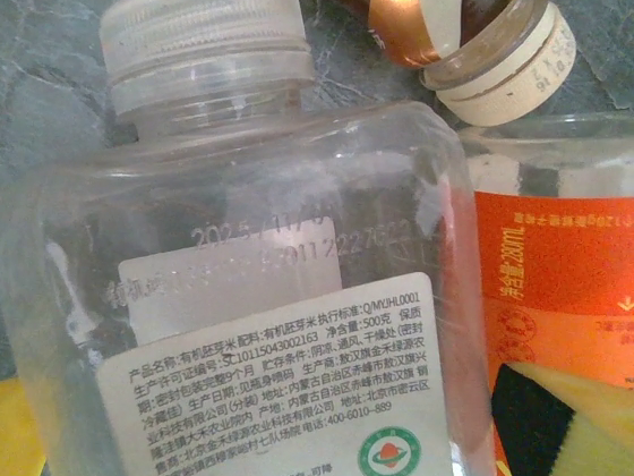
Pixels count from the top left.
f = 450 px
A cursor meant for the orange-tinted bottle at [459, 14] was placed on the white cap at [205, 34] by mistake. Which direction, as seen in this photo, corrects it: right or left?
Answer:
right
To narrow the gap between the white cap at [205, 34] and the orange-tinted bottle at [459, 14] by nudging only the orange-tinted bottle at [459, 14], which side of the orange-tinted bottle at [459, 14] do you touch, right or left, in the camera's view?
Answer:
right
